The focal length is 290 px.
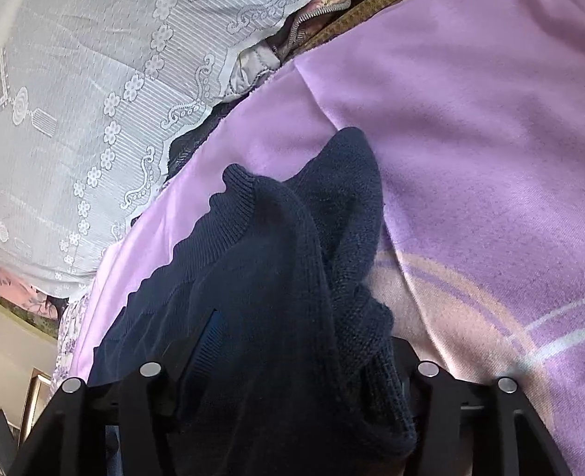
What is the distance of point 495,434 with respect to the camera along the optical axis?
0.048m

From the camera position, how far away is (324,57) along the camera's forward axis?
20.7cm

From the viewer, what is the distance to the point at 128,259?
0.382 metres

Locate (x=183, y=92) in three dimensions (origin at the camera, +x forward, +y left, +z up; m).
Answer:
(0.434, 0.191, 0.257)

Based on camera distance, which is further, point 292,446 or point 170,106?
point 170,106

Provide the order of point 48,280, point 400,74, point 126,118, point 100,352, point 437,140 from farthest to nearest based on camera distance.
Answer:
point 48,280 > point 126,118 > point 100,352 > point 400,74 > point 437,140

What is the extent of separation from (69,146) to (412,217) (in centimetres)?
65.7

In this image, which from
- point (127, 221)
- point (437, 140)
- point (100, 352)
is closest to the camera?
point (437, 140)

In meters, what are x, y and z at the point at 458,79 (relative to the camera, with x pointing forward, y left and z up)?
(0.113, -0.085, 0.082)

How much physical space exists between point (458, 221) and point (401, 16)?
0.591 ft

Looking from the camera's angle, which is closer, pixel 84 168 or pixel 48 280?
pixel 84 168

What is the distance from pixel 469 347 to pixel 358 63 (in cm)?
18.5

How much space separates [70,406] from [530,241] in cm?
15.0

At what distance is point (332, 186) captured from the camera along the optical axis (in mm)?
142

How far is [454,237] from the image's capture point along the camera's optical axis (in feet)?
0.294

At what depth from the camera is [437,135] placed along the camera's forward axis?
0.372ft

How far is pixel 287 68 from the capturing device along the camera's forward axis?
10.10 inches

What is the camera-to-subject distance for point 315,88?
19.6 centimetres

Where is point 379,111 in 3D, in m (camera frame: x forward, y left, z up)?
(0.147, -0.049, 0.072)

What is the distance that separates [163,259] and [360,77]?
26.8 centimetres

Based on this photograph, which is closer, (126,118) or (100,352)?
(100,352)

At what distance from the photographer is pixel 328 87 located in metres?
0.186

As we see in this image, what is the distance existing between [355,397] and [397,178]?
3.64 inches
